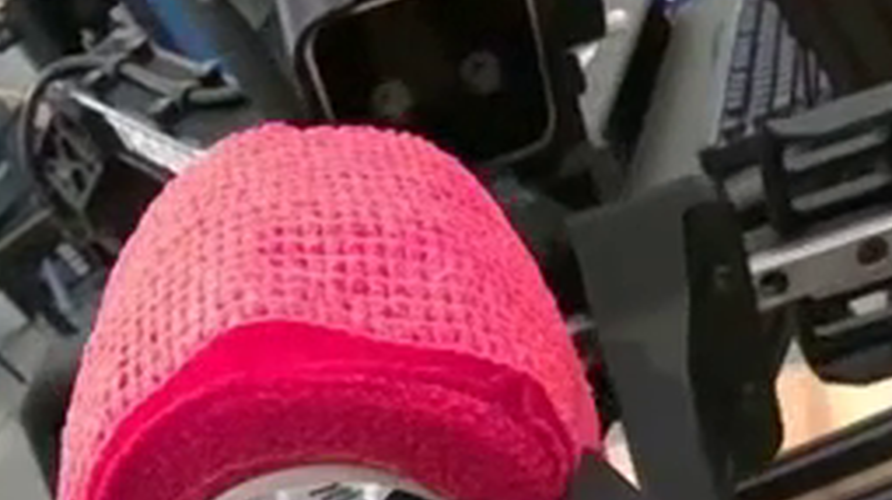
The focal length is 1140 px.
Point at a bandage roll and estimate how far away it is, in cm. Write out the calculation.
Position in the image: (320, 421)
Edges: (68, 414), (595, 449)
Size in the image = √((595 - 68)² + (449 - 414)²) = 528 px
Actual size ≈ 4.9 cm
Distance = focal length · actual size / size in the image = 1140 · 4.9 / 528 = 10.6 cm
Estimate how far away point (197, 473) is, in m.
0.099
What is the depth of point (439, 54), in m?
0.220
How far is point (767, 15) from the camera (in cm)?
110.8
